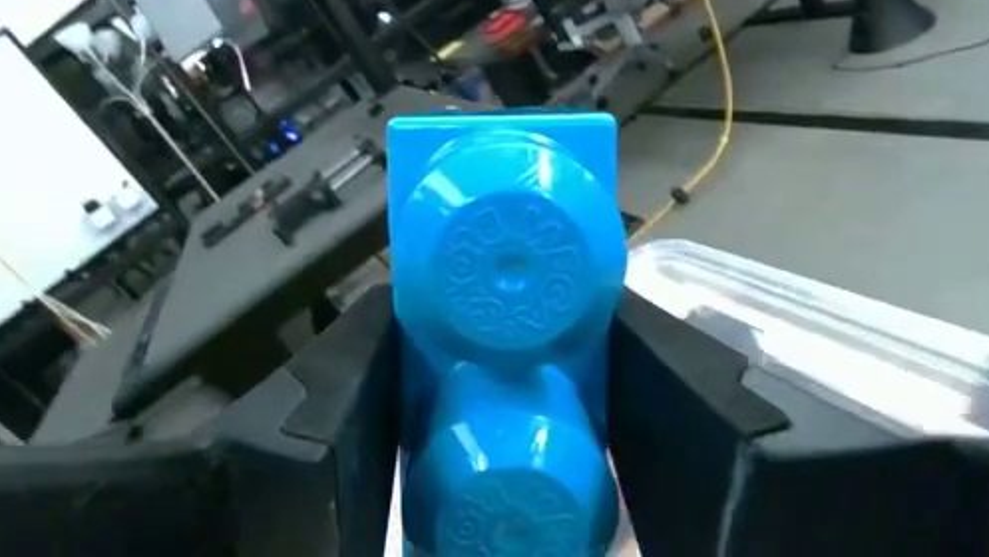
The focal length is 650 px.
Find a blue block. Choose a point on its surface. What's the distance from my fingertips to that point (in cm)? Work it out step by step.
Where the fingertips would meet: at (505, 311), depth ≈ 10.9 cm
Blue block: at (506, 229), depth ≈ 7.5 cm
Forward = object depth - fingertip depth = 7.5 - 10.9 = -3.4 cm
Right of the fingertips ≈ -0.3 cm
Down from the fingertips ≈ -1.5 cm
Total distance = √(forward² + right² + down²) = √((-3.4)² + (-0.3)² + (-1.5)²) = 3.7 cm
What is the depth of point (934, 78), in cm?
201.5
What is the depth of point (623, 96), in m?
3.150
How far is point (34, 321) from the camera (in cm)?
268.8
